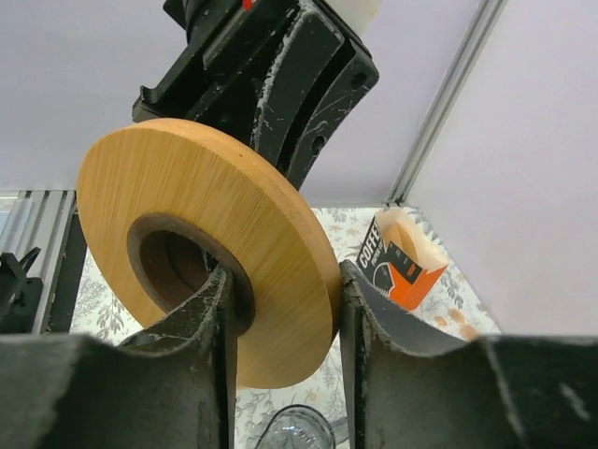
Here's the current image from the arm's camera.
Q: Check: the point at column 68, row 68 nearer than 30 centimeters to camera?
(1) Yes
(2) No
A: (2) No
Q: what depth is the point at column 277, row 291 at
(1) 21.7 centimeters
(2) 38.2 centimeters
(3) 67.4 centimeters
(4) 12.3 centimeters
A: (4) 12.3 centimeters
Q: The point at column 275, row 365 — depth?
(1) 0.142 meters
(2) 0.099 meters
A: (1) 0.142 meters
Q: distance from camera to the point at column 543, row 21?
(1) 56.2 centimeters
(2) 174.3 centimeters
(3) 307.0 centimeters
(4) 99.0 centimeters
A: (1) 56.2 centimeters
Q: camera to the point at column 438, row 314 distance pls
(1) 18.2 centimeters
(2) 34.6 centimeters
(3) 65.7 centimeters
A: (3) 65.7 centimeters
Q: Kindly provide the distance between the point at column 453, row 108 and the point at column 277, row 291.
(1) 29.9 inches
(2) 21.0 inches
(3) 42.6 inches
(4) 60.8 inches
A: (1) 29.9 inches
